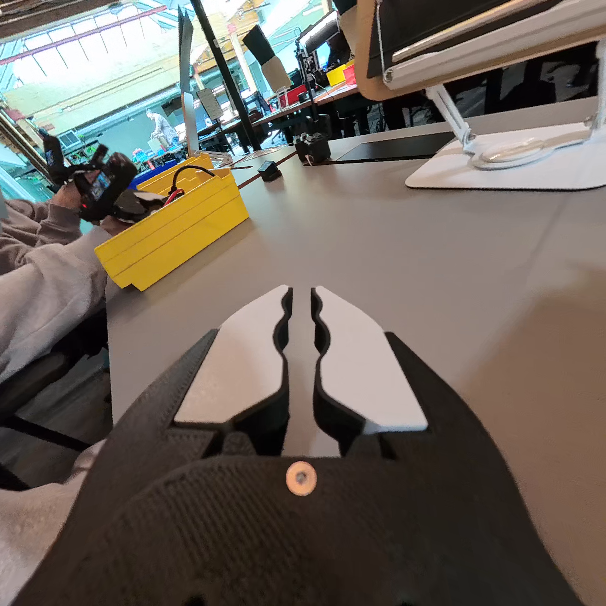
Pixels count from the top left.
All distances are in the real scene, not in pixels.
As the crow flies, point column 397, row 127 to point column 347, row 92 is 0.584 m.
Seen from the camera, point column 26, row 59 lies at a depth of 4.222 m.
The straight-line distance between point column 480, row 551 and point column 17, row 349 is 0.632 m.
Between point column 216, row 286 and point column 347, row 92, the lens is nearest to point column 216, row 286.
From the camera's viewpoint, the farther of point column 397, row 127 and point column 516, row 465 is point column 397, row 127.
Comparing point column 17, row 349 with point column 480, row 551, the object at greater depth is point column 17, row 349.
